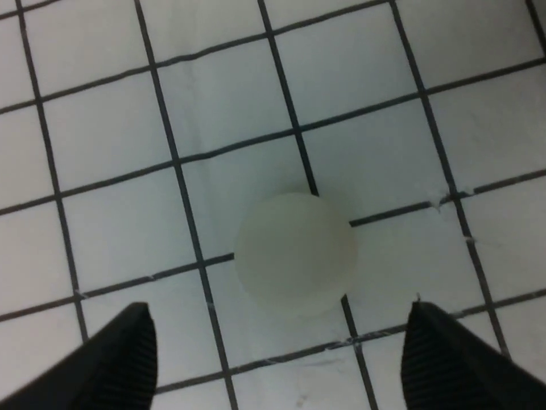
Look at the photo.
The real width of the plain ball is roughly 4.1 cm.
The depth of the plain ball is 17.4 cm.
